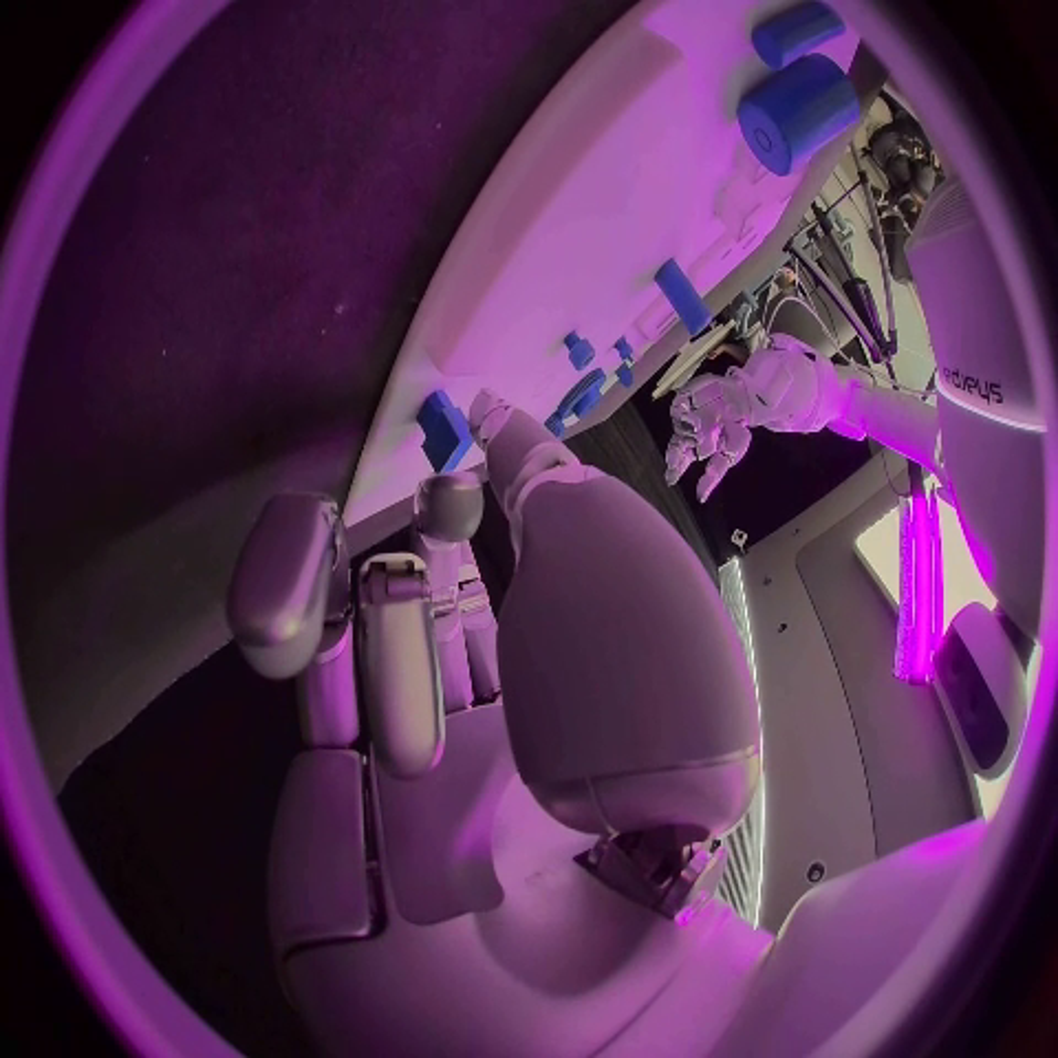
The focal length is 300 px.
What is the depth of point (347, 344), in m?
0.079
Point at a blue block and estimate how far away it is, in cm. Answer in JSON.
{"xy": [446, 428], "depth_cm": 12.4}
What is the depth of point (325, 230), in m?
0.047
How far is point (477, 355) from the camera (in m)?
0.102
